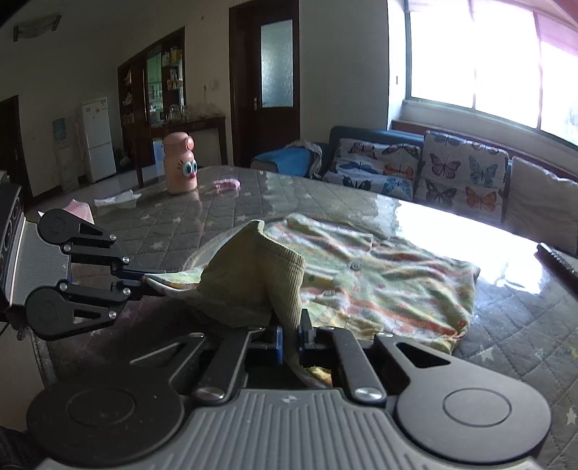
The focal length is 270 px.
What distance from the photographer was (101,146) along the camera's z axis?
3.469 meters

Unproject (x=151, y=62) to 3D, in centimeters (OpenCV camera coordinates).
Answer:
(-215.4, -295.4, 303.2)

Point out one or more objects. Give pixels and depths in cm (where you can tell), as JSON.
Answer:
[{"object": "window", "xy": [487, 57]}, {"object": "table", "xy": [289, 195], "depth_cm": 60.5}]

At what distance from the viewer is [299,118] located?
2182mm

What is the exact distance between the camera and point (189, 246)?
16.08 inches

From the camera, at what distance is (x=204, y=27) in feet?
7.224

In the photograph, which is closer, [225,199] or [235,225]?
[235,225]

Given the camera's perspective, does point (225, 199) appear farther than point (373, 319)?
Yes

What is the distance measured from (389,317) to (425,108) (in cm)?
252.4

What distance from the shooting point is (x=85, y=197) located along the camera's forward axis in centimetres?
299.0

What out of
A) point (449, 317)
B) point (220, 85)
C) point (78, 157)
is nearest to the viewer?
point (449, 317)

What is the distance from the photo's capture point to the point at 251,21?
215.0 centimetres

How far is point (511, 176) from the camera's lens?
1.221m

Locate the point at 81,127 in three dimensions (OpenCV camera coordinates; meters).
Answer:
(-3.457, -2.049, 3.124)

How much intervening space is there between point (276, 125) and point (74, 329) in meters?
2.757

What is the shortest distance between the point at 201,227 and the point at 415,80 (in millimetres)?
2673

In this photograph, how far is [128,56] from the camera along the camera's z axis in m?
3.066

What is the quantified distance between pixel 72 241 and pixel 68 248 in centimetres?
1.1
